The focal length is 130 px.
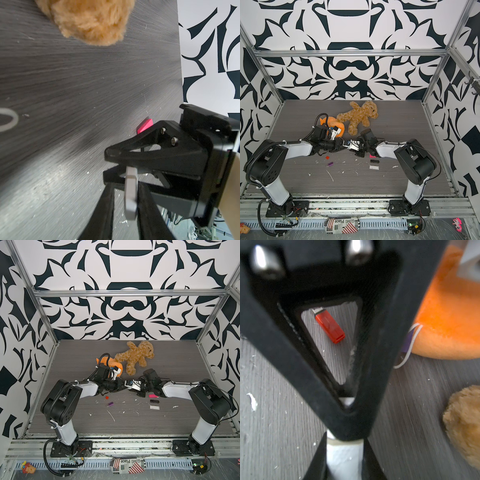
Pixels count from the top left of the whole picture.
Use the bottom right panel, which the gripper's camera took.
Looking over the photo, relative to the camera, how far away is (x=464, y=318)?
0.365 feet

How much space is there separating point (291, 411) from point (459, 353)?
0.156m

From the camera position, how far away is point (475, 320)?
0.111 meters

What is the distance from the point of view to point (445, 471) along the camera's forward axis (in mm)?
146

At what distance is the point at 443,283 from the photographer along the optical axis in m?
0.116

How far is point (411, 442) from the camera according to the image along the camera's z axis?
0.144 metres

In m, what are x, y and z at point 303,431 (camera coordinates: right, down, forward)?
(-0.051, 0.059, 0.115)

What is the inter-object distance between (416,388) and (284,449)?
0.490 ft

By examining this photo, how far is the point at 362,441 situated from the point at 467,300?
120mm

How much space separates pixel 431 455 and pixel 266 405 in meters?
0.169

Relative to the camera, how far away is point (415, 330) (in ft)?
0.417

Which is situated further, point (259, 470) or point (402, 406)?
point (402, 406)

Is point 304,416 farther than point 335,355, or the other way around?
point 335,355

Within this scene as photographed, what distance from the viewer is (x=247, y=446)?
0.099 meters

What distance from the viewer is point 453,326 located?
11.4cm

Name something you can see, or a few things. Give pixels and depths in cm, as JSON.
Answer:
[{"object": "bare metal plug", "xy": [330, 326], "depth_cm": 15.1}]

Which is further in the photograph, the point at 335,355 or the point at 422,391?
the point at 422,391

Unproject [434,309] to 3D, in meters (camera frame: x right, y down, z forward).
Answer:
(0.060, -0.038, 0.117)
